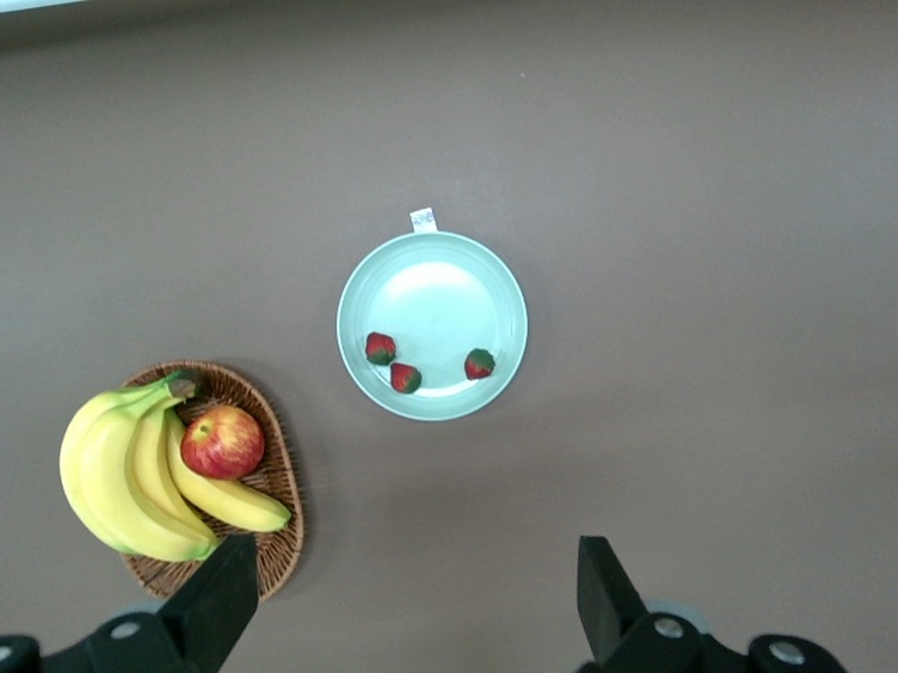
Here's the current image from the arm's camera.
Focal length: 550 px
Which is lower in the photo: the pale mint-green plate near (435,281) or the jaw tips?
the jaw tips

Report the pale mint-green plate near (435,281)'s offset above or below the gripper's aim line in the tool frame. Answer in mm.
91 mm up

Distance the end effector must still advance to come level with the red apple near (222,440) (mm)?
approximately 356 mm

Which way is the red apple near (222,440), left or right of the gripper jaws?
left

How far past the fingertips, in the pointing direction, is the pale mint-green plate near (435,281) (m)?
approximately 0.424 m

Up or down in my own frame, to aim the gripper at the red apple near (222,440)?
down

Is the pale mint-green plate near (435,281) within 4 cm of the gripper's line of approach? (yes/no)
no

